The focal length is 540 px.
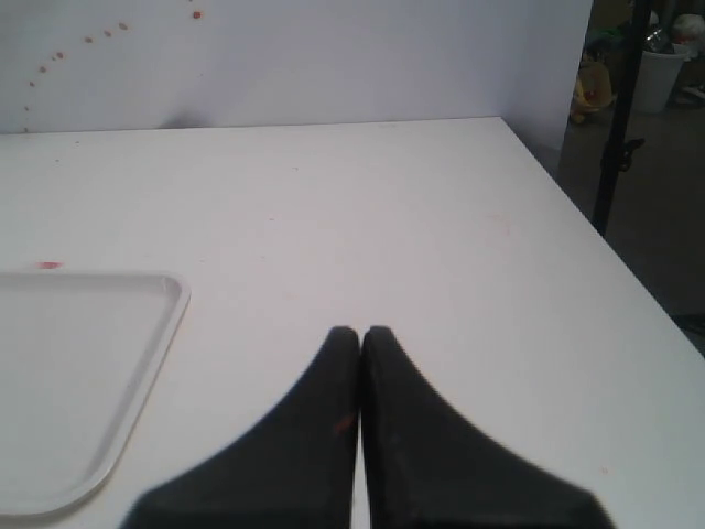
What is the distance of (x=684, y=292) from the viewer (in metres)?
1.76

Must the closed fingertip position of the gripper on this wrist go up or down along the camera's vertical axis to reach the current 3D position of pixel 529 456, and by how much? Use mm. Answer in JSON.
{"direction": "down", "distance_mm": 84}

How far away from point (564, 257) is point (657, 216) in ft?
6.59

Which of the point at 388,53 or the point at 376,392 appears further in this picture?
the point at 388,53

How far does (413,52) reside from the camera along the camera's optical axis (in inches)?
26.49

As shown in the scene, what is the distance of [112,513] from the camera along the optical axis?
0.27m

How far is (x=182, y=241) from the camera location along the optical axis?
1.576ft

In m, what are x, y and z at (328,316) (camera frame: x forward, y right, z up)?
(0.397, -0.017, -0.054)

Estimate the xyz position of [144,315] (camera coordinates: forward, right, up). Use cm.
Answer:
(39.7, -15.1, -5.3)

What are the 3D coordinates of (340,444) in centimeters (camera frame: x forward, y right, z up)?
(7.1, -0.1, -2.6)

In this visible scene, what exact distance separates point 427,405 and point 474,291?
0.35m

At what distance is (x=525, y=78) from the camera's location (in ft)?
2.32

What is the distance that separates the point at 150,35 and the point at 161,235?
27.8 cm

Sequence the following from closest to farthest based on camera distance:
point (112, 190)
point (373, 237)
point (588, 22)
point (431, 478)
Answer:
point (431, 478), point (373, 237), point (112, 190), point (588, 22)

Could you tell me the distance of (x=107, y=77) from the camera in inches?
25.70

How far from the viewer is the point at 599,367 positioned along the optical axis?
1.169ft

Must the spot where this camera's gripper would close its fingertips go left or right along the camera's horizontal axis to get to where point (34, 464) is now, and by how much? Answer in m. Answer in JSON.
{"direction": "left", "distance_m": 0.173}

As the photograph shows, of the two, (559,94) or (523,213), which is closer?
(523,213)

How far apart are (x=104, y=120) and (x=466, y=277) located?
505mm

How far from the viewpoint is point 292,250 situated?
0.47 metres

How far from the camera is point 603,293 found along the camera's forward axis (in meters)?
0.42

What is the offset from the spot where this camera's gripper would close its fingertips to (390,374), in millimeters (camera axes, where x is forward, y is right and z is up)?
(-27, 5, 11)

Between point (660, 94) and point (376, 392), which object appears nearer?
point (376, 392)

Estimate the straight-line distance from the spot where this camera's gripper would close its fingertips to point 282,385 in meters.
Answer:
0.23

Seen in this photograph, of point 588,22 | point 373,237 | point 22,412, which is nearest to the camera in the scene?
point 22,412

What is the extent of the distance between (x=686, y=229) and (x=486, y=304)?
2.06m

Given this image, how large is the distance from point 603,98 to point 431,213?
3371mm
